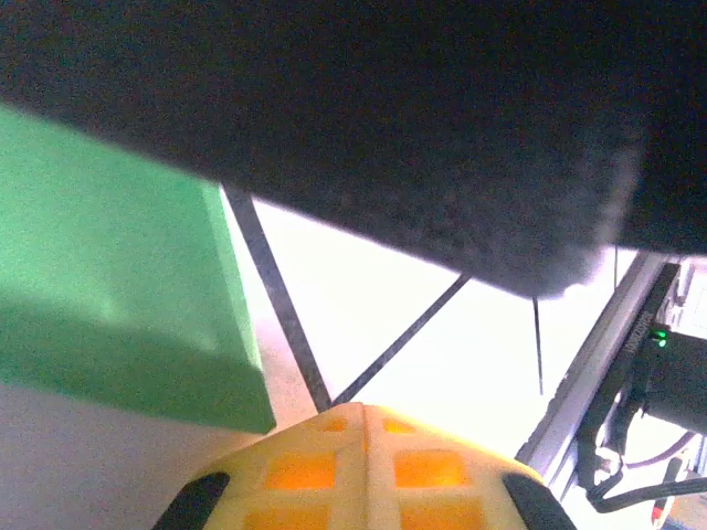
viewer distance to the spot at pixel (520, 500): 2.3 inches
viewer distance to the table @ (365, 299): 3.8 inches
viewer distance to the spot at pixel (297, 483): 2.7 inches
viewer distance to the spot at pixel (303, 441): 2.9 inches
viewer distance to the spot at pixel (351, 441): 2.9 inches
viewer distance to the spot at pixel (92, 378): 2.4 inches
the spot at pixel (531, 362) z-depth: 7.0 inches
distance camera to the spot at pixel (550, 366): 7.6 inches
